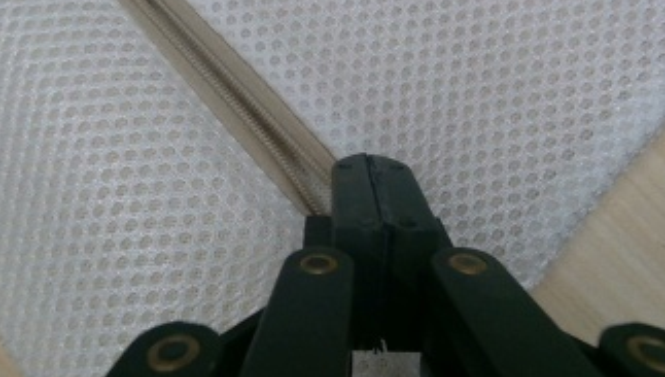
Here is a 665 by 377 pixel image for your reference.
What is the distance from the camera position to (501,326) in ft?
0.182

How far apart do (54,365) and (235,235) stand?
0.198 ft

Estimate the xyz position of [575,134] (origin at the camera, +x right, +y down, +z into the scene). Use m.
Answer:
(0.052, -0.012, 0.095)

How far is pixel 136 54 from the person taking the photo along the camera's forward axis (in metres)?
0.106

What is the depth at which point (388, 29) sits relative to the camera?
102 mm

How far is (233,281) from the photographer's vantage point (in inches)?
3.77

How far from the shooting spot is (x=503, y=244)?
0.095 metres

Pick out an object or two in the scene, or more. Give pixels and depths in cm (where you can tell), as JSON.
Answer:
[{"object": "zipper", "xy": [233, 75], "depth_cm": 10.2}, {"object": "mesh bag", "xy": [511, 44]}]

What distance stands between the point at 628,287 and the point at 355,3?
0.320 ft

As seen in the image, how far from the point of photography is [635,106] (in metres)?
0.110

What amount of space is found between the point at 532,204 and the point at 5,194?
0.130 m

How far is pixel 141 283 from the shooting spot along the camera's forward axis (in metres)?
0.097

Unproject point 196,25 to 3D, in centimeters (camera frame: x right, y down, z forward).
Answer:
(-3.2, -3.8, 10.3)

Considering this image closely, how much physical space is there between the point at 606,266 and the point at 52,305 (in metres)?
0.137

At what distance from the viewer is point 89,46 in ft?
0.348
